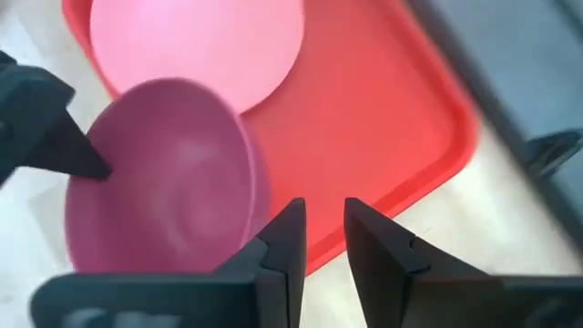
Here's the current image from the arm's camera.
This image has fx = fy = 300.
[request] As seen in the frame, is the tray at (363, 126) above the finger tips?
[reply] Yes.
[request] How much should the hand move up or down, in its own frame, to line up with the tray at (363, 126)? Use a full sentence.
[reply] In the gripper's frame, the vertical correction needed to align with the tray at (363, 126) is 1.1 in down.
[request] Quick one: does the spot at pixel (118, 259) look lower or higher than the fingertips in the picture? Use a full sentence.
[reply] The spot at pixel (118, 259) is lower in the picture.
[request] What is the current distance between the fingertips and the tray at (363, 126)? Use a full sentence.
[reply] The separation between the fingertips and the tray at (363, 126) measures 10.5 in.
